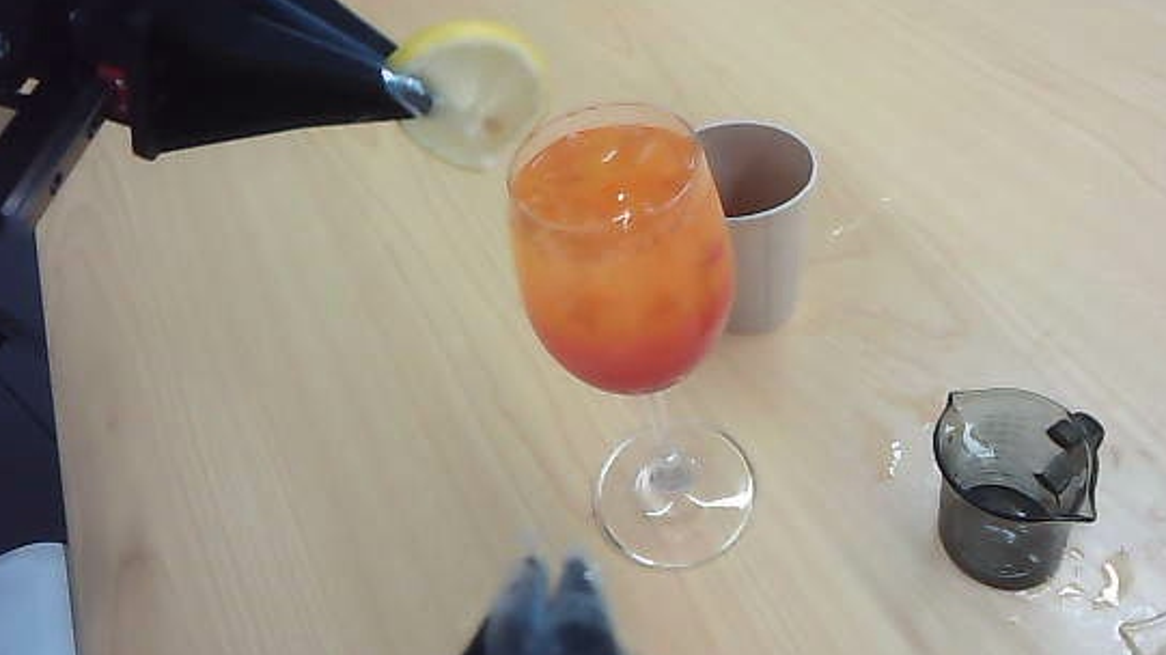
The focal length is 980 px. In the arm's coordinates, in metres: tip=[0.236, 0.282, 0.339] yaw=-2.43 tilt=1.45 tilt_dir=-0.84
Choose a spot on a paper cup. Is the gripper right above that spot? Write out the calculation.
Paper cup: at (761, 164)
Spot straight below the gripper: below the picture
Error right in the picture ≈ 0.036 m
Error up in the picture ≈ 0.353 m
Picture right, in the arm's axes = (cos(yaw), sin(yaw)) = (cos(-2.43), sin(-2.43)) = (-0.757, -0.653)
Picture up, in the arm's axes = (-sin(yaw), cos(yaw)) = (0.653, -0.757)
Move = error right × picture right + error up × picture up = 0.036 × (-0.757, -0.653) + 0.353 × (0.653, -0.757) = (0.203, -0.291) m
Goal = tip + move = (0.236, 0.282) + (0.203, -0.291) = (0.439, -0.009) m
Length of the move = √(0.203² + (-0.291)²) = 0.355 m
Lined up (within 0.02 m)? 0.355 ≥ 0.02, so no
